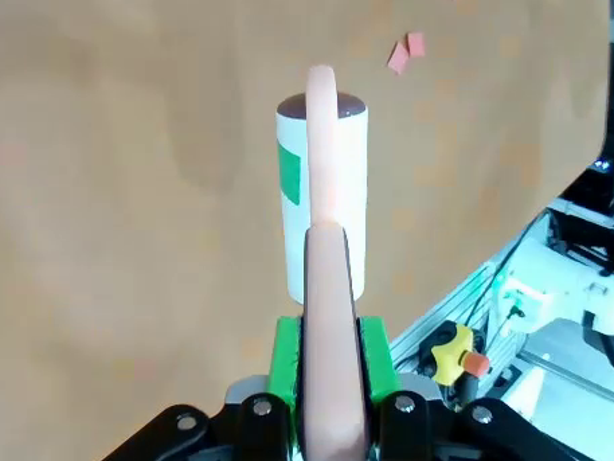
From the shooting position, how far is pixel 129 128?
27.1 cm

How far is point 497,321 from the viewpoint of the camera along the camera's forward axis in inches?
35.41

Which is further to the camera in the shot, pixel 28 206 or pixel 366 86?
pixel 366 86

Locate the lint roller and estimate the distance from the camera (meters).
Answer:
(324, 202), 0.170 meters

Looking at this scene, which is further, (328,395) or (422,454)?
(328,395)

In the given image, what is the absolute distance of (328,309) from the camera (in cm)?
14.1

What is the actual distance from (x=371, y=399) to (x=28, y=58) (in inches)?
9.22

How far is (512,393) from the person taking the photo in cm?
108.1

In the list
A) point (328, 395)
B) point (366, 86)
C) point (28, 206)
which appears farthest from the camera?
point (366, 86)

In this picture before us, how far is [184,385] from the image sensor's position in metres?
0.358

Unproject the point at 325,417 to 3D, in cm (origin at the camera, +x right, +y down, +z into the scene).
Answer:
(0.4, 4.5, 11.2)

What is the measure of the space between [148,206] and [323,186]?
164 millimetres

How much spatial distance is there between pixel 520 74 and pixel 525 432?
54.5 cm

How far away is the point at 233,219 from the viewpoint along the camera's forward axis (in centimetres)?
34.1

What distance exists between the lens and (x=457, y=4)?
0.422 m

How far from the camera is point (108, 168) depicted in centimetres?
27.0

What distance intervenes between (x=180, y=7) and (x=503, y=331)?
0.899m

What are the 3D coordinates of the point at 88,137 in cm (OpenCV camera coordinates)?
(-12.5, -5.2, 25.6)
